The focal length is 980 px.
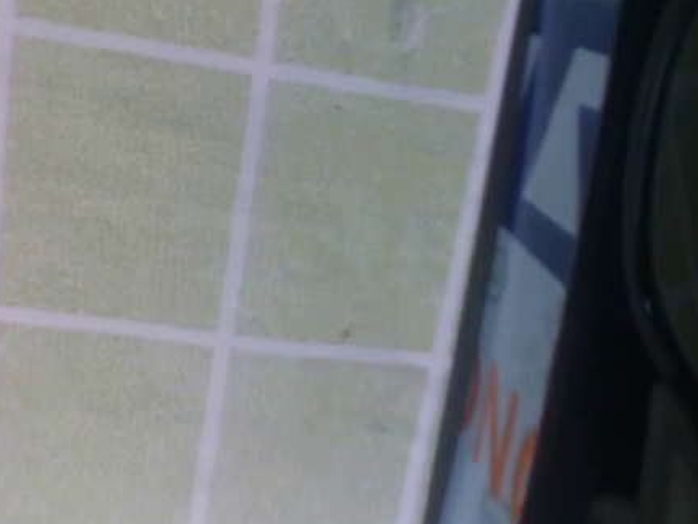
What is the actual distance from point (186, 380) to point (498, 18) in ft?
0.27

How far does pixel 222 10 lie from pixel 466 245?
0.06m

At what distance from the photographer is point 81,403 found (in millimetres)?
172

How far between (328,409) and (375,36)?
67mm

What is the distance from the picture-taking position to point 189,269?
16.8 cm

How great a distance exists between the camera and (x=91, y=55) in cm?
15.6

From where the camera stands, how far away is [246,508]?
18.2cm

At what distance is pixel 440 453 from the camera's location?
7.24 inches

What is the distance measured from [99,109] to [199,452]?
0.06 meters

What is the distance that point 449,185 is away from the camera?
0.557ft

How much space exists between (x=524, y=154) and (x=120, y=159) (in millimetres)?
66

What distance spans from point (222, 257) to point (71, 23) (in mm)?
44

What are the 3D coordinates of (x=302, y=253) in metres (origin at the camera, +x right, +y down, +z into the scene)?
(-0.008, -0.002, 0.170)

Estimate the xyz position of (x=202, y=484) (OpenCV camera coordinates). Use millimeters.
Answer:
(-27, 40, 179)

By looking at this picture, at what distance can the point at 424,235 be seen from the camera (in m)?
0.17

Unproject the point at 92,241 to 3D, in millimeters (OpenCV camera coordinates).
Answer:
(-42, -3, 164)

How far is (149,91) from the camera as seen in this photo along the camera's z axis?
15.9cm

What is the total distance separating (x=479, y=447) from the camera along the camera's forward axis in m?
0.17
